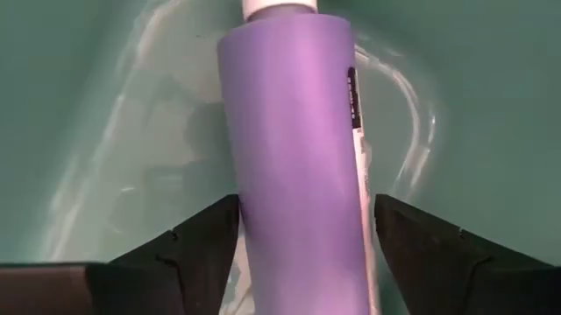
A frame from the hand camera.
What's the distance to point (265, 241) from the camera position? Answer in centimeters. 9.1 cm
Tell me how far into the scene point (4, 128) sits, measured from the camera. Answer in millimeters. 105 mm
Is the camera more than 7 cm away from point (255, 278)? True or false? true
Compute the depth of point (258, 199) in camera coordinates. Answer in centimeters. 9.0 cm
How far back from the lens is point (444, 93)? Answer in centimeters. 13.6 cm
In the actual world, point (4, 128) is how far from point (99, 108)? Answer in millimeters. 31 mm
